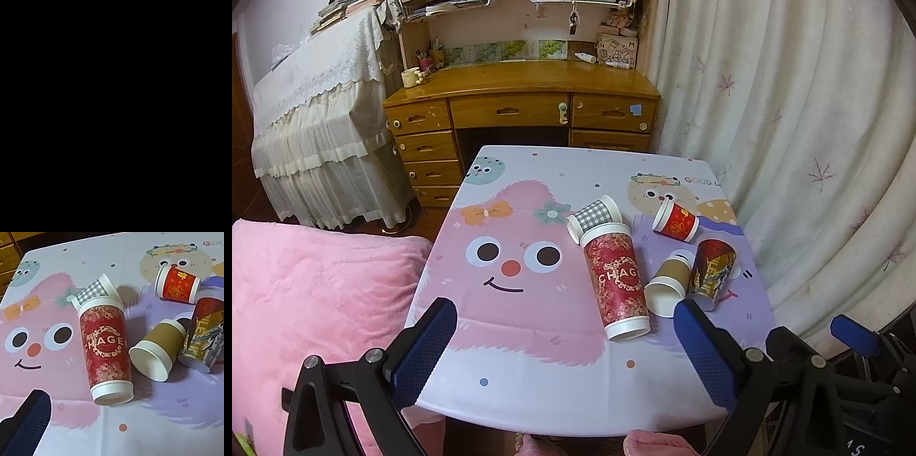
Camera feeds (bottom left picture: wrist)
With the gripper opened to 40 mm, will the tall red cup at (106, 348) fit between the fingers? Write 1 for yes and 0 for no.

0

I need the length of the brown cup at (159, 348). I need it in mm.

106

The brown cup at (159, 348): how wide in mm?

63

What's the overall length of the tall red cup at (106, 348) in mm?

189

